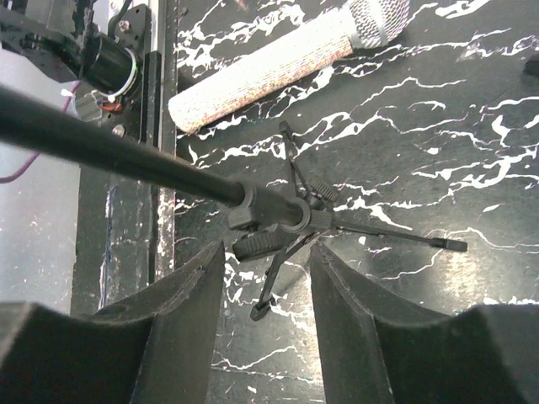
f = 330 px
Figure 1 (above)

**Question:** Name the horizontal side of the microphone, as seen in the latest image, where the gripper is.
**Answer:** left

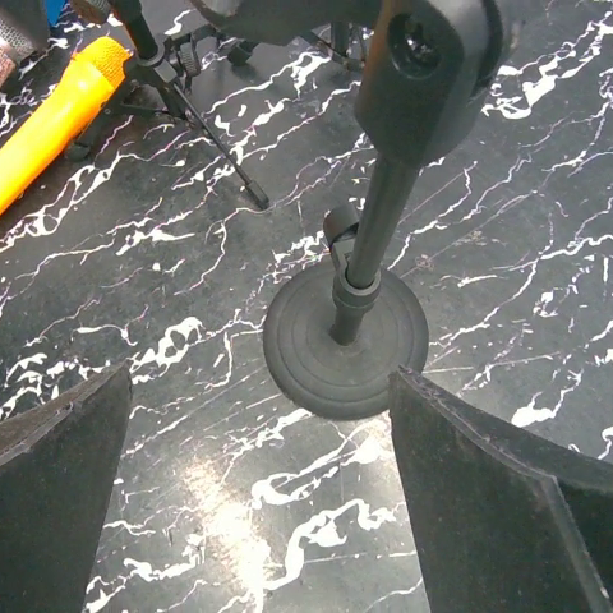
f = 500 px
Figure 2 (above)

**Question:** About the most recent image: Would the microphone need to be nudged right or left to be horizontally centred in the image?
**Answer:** right

